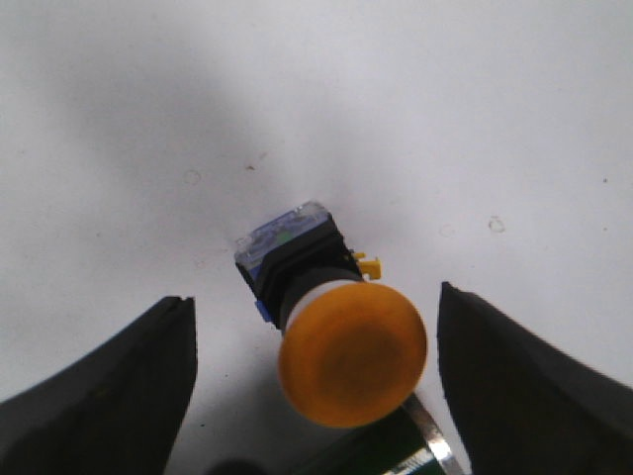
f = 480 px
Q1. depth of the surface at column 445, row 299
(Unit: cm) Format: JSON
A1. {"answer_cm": 12.1}

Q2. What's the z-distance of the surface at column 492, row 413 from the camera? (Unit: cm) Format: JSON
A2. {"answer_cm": 9.3}

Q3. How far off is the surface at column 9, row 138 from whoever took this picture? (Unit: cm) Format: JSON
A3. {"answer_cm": 15.0}

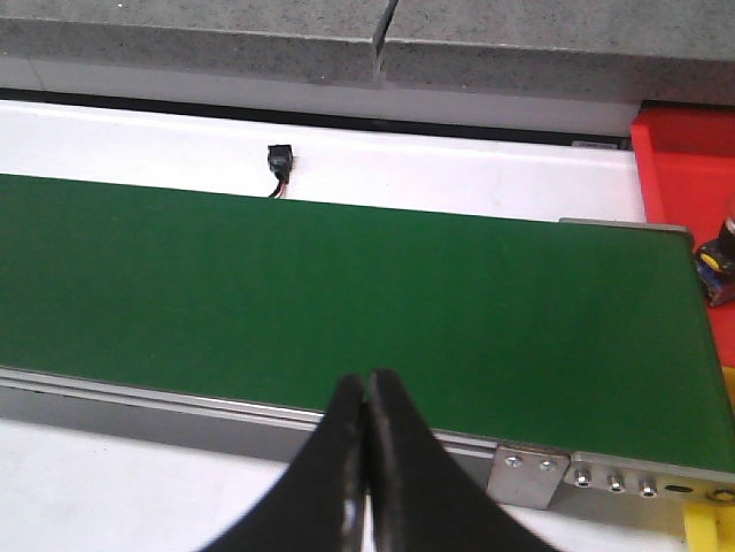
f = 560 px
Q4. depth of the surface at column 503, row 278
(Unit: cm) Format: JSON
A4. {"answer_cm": 32.9}

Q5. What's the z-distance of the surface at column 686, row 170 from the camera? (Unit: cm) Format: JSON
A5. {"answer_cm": 47.8}

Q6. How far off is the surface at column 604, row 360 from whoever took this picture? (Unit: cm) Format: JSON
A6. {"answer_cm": 29.1}

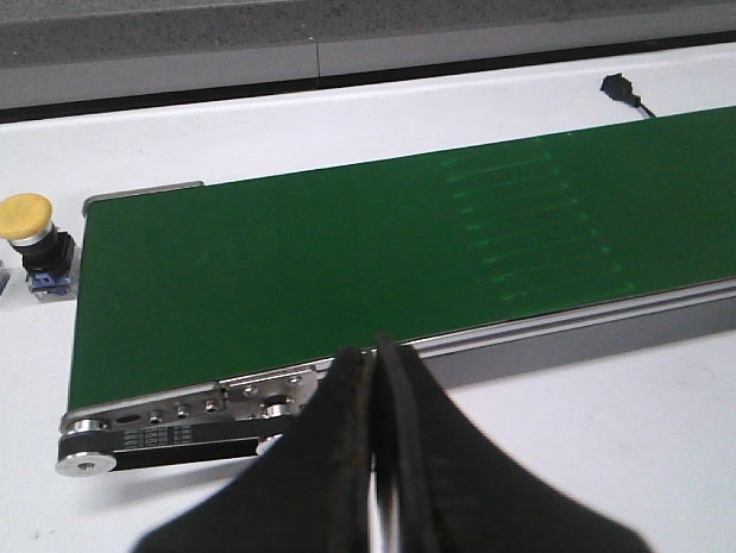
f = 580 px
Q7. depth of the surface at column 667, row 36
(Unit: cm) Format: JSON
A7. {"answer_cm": 61.7}

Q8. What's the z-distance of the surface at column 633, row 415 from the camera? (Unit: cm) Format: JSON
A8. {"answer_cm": 37.5}

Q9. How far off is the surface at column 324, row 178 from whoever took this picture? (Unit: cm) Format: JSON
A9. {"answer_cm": 40.4}

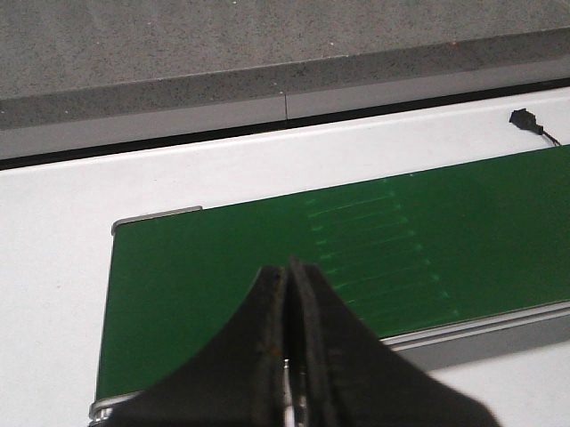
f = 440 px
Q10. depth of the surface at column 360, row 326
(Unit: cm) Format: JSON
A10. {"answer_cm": 8.1}

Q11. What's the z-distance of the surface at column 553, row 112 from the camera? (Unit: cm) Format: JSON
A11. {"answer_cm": 55.7}

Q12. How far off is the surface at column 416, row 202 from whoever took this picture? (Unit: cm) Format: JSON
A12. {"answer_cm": 37.7}

